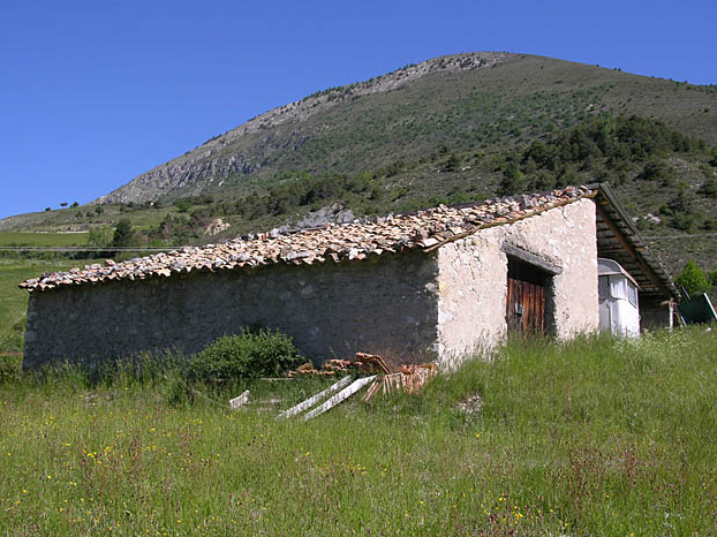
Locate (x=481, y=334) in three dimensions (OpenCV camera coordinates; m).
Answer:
(1.96, 1.06, 10.40)

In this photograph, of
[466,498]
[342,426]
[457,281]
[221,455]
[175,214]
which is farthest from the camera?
[175,214]

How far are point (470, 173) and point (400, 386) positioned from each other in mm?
33070

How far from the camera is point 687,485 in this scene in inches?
201

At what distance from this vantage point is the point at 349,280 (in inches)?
402

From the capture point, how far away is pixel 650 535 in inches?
174

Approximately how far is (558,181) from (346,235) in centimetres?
2712

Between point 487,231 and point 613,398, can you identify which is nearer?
point 613,398

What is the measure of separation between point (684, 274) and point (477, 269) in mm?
20249

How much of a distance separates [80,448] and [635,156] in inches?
1459

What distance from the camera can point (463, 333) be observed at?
9.92 meters

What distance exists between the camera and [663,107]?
167 ft

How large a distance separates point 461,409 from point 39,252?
155 ft

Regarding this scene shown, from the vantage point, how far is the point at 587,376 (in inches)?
360

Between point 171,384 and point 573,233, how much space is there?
845cm

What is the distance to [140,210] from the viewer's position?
70.5 m

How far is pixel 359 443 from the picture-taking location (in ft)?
21.4

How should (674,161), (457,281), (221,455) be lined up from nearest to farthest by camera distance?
(221,455)
(457,281)
(674,161)

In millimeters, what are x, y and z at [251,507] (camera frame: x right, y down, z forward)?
(-781, 1753, 4777)

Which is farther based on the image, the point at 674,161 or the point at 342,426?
the point at 674,161

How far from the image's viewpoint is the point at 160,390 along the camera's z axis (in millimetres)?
9729

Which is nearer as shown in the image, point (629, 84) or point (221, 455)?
point (221, 455)

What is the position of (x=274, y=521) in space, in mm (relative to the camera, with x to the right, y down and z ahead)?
(-581, 1761, 4535)
